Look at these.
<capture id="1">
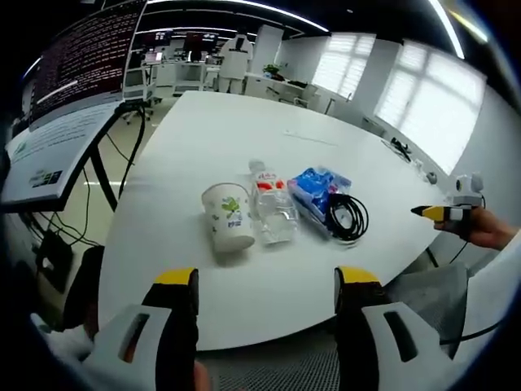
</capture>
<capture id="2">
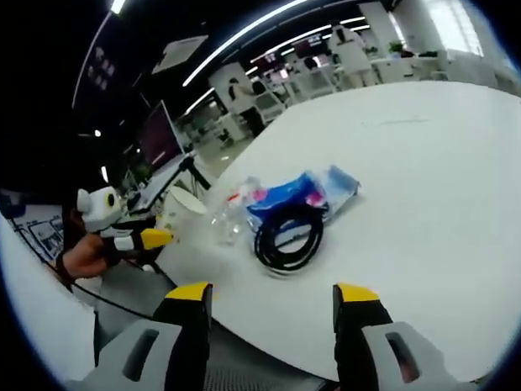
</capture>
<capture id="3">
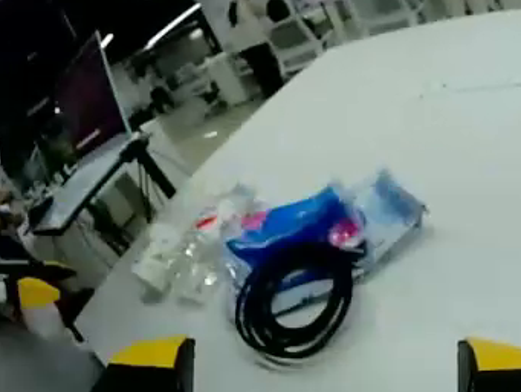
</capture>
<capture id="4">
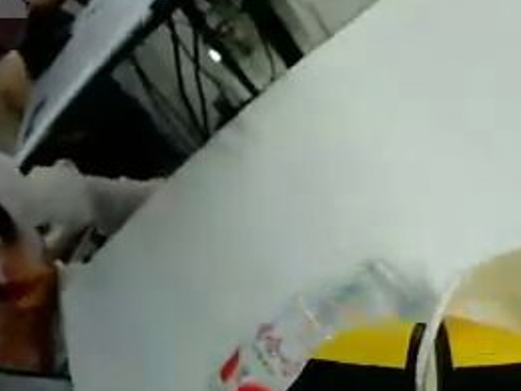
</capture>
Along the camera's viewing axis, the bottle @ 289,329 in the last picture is 19.3 centimetres out.
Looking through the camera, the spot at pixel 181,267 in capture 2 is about 37.4 centimetres away.
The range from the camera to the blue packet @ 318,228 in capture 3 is 31.3 centimetres.
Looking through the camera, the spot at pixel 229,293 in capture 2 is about 25.5 centimetres away.
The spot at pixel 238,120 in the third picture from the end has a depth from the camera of 373.4 centimetres.
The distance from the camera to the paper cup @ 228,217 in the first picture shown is 20.9 centimetres.
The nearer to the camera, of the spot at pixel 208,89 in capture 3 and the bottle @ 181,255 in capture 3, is the bottle @ 181,255 in capture 3.
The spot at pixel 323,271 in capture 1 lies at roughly 24.7 centimetres from the camera.
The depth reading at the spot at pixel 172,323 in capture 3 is 35.8 centimetres.
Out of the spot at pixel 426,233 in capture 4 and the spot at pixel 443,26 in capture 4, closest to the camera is the spot at pixel 426,233 in capture 4.
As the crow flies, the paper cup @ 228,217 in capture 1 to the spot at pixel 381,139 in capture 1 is 202.6 centimetres.
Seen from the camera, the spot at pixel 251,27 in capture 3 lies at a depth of 293.2 centimetres.
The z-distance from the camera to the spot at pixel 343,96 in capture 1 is 311.5 centimetres.
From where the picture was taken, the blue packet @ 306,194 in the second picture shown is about 30.5 centimetres away.
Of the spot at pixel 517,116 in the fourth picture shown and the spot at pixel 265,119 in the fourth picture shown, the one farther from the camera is the spot at pixel 265,119 in the fourth picture shown.
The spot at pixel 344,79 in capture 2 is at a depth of 224.8 centimetres.
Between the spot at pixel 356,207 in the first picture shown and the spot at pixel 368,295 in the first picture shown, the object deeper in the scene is the spot at pixel 356,207 in the first picture shown.
